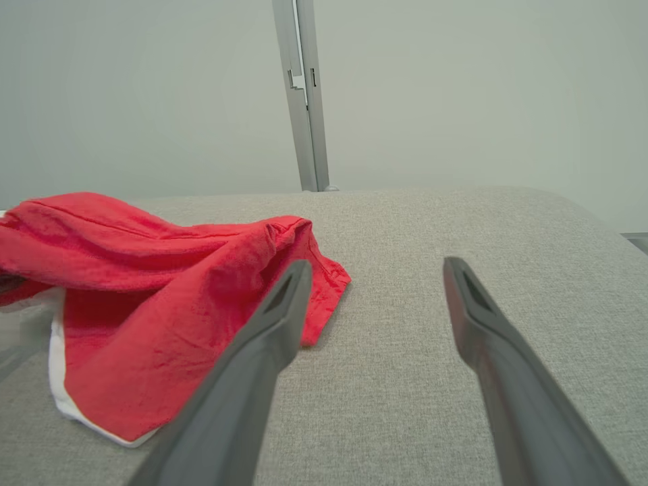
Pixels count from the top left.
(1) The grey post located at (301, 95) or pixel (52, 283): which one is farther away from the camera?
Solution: the grey post located at (301, 95)
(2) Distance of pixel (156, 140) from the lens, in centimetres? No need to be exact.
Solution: around 77 cm
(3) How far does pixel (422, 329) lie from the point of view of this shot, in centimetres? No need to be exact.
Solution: around 24 cm
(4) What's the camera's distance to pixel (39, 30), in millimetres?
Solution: around 682 mm
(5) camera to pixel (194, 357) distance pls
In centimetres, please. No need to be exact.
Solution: around 21 cm
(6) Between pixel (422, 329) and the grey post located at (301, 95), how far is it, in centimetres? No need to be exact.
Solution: around 59 cm
